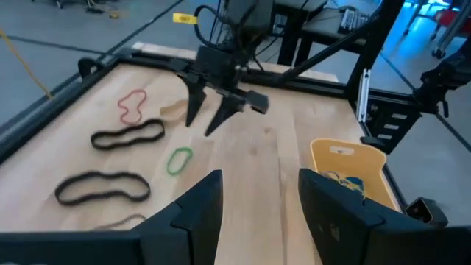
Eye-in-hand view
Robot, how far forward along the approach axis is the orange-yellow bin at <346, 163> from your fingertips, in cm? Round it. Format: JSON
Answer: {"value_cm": 32}
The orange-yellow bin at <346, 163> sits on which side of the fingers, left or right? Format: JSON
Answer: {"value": "right"}
